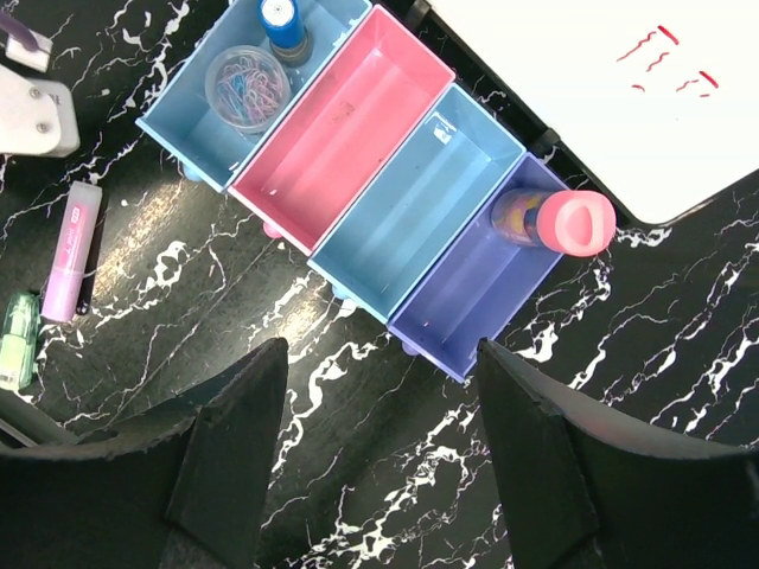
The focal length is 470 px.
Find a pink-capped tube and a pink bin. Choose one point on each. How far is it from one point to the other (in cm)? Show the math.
Pink-capped tube: pixel (75, 240), depth ≈ 37.9 cm
Pink bin: pixel (383, 82), depth ≈ 39.1 cm
Difference across the image ≈ 28.7 cm
Depth difference = 39.1 - 37.9 = 1.2 cm
Total distance = sqrt(difference across the image^2 + depth difference^2) = sqrt(28.7^2 + 1.2^2) = 28.7 cm
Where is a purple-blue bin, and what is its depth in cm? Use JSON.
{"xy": [486, 275], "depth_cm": 42.3}
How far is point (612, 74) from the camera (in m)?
0.347
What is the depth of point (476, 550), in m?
0.469
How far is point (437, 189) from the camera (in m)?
0.408
